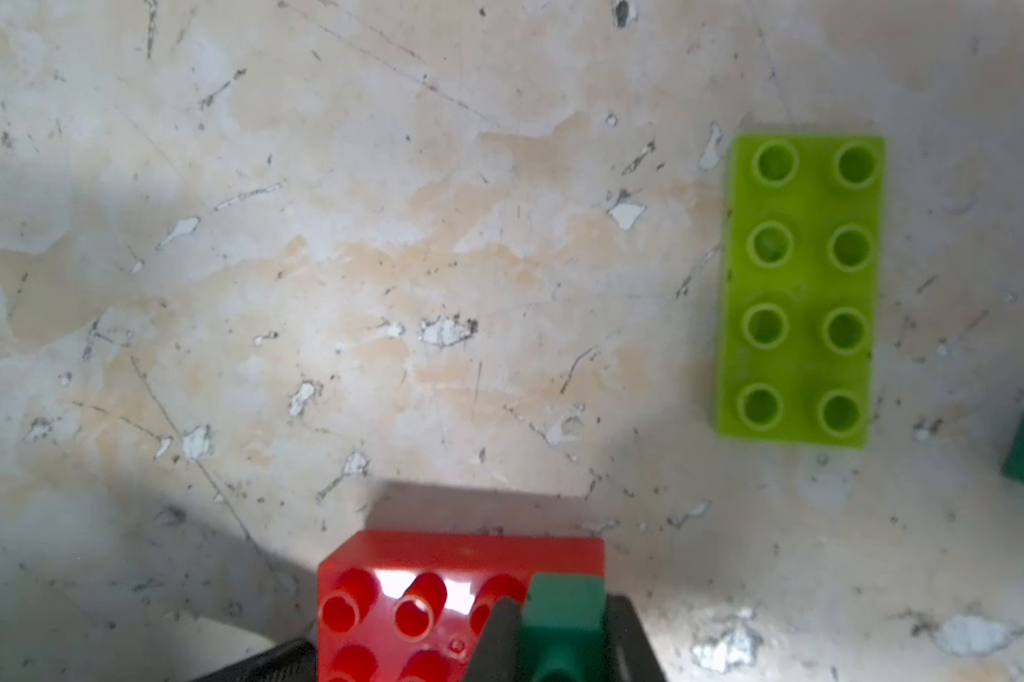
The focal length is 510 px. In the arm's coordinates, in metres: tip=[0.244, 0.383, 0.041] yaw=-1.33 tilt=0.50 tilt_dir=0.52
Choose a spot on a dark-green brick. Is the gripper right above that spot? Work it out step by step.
Dark-green brick: pixel (562, 680)
Where the gripper would land: (550, 625)
Error right in the picture ≈ 0.004 m
Error up in the picture ≈ 0.000 m
Picture right, in the arm's axes = (cos(yaw), sin(yaw)) = (cos(-1.33), sin(-1.33)) = (0.238, -0.971)
Picture up, in the arm's axes = (-sin(yaw), cos(yaw)) = (0.971, 0.238)
Move = error right × picture right + error up × picture up = 0.004 × (0.238, -0.971) + 0.000 × (0.971, 0.238) = (0.001, -0.004) m
New position = tip + move = (0.244, 0.383) + (0.001, -0.004) = (0.245, 0.379) m
Distance to move = √(0.001² + (-0.004)²) = 0.004 m
Lined up (within 0.02 m)? 0.004 < 0.02, so yes
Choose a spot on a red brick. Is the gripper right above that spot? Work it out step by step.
Red brick: pixel (397, 629)
Where the gripper would land: (550, 625)
Error right in the picture ≈ -0.034 m
Error up in the picture ≈ -0.007 m
Picture right, in the arm's axes = (cos(yaw), sin(yaw)) = (cos(-1.33), sin(-1.33)) = (0.238, -0.971)
Picture up, in the arm's axes = (-sin(yaw), cos(yaw)) = (0.971, 0.238)
Move = error right × picture right + error up × picture up = -0.034 × (0.238, -0.971) + (-0.007) × (0.971, 0.238) = (-0.015, 0.031) m
New position = tip + move = (0.244, 0.383) + (-0.015, 0.031) = (0.229, 0.414) m
Distance to move = √((-0.015)² + 0.031²) = 0.034 m
Lined up (within 0.02 m)? 0.034 ≥ 0.02, so no
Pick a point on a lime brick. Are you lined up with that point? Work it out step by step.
Lime brick: pixel (799, 286)
Where the gripper would land: (550, 625)
Error right in the picture ≈ 0.049 m
Error up in the picture ≈ 0.061 m
Picture right, in the arm's axes = (cos(yaw), sin(yaw)) = (cos(-1.33), sin(-1.33)) = (0.238, -0.971)
Picture up, in the arm's axes = (-sin(yaw), cos(yaw)) = (0.971, 0.238)
Move = error right × picture right + error up × picture up = 0.049 × (0.238, -0.971) + 0.061 × (0.971, 0.238) = (0.071, -0.033) m
New position = tip + move = (0.244, 0.383) + (0.071, -0.033) = (0.315, 0.350) m
Distance to move = √(0.071² + (-0.033)²) = 0.078 m
Lined up (within 0.02 m)? 0.078 ≥ 0.02, so no
